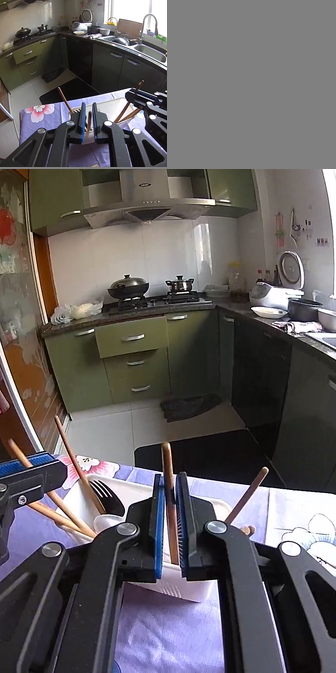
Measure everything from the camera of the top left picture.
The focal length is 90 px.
Query: Who is nearer to the camera, the steel sink at <149, 53> or the purple floral cloth at <41, 115>?
[1] the steel sink
[2] the purple floral cloth
Result: [2] the purple floral cloth
Query: Who is nearer to the camera, the wok at <22, 32> or pixel <146, 44>?
[1] the wok at <22, 32>
[2] pixel <146, 44>
Result: [2] pixel <146, 44>
Query: Who is nearer to the camera, pixel <45, 12> or the white basket at <113, 103>?
[1] pixel <45, 12>
[2] the white basket at <113, 103>
Result: [2] the white basket at <113, 103>
Query: Who is nearer to the camera, pixel <72, 86> or pixel <54, 132>?
[1] pixel <72, 86>
[2] pixel <54, 132>
Result: [2] pixel <54, 132>
Query: Who is nearer to the camera, pixel <129, 126> or pixel <18, 88>?
[1] pixel <129, 126>
[2] pixel <18, 88>
Result: [1] pixel <129, 126>
Query: Estimate the distance that separates the white basket at <113, 103> and the dark mat at <74, 89>.
[1] 246.6 cm
[2] 471.9 cm
[3] 903.3 cm
[4] 128.8 cm
Result: [4] 128.8 cm
Query: In this image, is the dark mat at <74, 89> over 80 cm away from the camera?
[1] Yes
[2] No
Result: [1] Yes
Query: Could you estimate how far pixel <79, 92> is from the camera?
[1] 143.1 cm
[2] 69.6 cm
Result: [1] 143.1 cm
